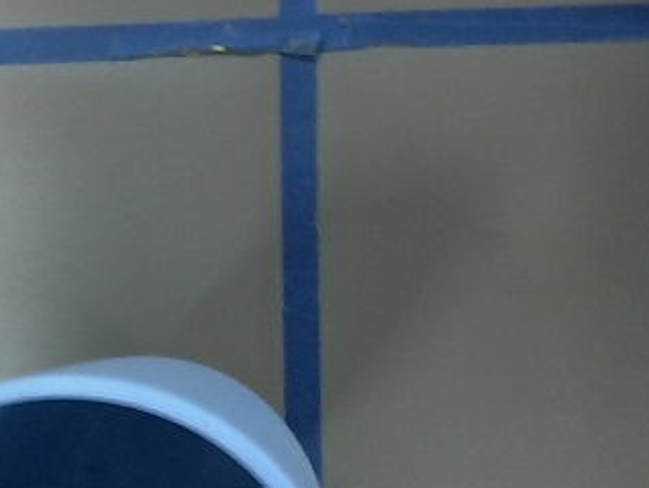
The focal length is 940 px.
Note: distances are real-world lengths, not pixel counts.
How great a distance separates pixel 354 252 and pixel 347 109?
0.123ft

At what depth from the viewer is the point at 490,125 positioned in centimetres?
24.9

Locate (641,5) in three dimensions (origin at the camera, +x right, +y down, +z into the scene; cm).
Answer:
(8.2, -6.2, 24.9)

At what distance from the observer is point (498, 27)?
9.75 inches

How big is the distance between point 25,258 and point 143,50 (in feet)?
0.21

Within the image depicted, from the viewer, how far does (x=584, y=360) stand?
0.25 meters

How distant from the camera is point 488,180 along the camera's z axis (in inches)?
9.81

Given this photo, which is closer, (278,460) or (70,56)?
(278,460)

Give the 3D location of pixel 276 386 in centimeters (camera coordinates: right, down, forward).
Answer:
(-1.3, 3.8, 24.9)

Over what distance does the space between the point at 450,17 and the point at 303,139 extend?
5.0 centimetres

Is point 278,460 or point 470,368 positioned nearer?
point 278,460

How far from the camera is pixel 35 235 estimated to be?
24.5cm

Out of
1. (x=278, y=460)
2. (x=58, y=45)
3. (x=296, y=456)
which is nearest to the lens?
(x=278, y=460)

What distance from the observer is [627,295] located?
0.25 meters

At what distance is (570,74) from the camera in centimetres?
24.9

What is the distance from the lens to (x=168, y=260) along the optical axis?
246 mm

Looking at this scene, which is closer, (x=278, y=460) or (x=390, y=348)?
(x=278, y=460)

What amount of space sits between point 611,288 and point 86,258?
0.14 m

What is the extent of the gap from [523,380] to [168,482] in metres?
0.10

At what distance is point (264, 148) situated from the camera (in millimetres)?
246

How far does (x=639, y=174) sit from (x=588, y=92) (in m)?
0.03

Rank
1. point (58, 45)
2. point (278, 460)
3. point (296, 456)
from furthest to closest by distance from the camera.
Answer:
point (58, 45)
point (296, 456)
point (278, 460)

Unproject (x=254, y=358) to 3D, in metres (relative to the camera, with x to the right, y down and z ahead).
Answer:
(-0.019, 0.030, 0.248)
